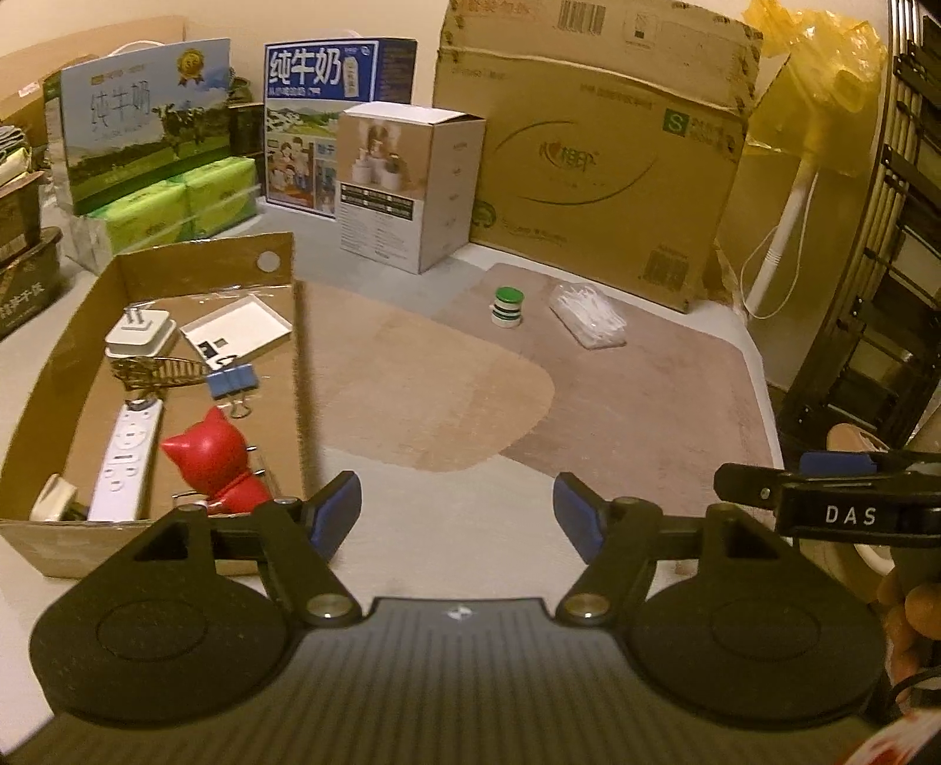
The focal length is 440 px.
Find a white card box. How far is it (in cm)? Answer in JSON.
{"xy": [236, 329], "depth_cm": 38.0}
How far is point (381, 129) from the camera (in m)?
0.42
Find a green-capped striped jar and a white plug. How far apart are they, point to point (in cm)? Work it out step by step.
Green-capped striped jar: pixel (508, 305), depth ≈ 43.0 cm
White plug: pixel (141, 335), depth ≈ 31.4 cm
Difference across the image ≈ 33.2 cm
Depth difference = 43.0 − 31.4 = 11.6 cm
Total distance = √(difference across the image² + depth difference²) = √(33.2² + 11.6²) = 35.2 cm
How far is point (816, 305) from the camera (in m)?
0.88
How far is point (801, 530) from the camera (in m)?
0.12
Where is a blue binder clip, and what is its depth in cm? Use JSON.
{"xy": [233, 383], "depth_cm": 31.5}
